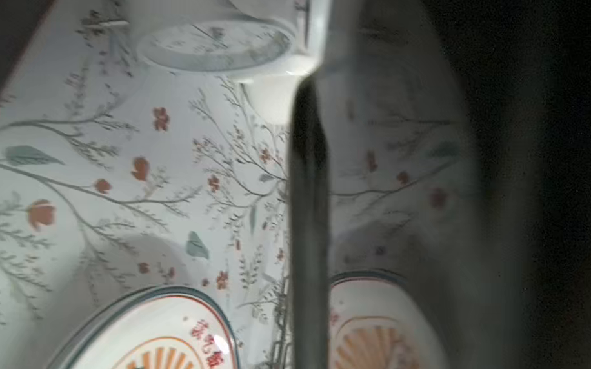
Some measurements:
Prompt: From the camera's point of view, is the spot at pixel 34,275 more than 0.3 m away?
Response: no

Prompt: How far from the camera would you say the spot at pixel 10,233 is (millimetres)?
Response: 230 mm

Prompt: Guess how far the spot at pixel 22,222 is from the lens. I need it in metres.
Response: 0.235 m

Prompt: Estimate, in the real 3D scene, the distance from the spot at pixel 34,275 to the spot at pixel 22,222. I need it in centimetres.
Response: 2.7 cm

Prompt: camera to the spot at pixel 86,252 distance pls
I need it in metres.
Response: 0.265 m

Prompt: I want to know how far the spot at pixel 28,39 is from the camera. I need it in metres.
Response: 0.196 m

